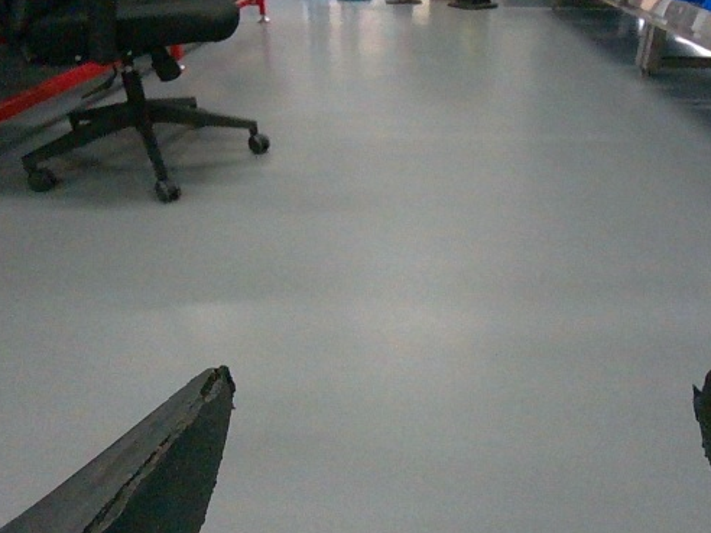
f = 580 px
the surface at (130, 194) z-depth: 158cm
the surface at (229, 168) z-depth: 170cm
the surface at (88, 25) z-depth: 136cm
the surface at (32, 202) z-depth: 156cm
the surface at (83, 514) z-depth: 7cm
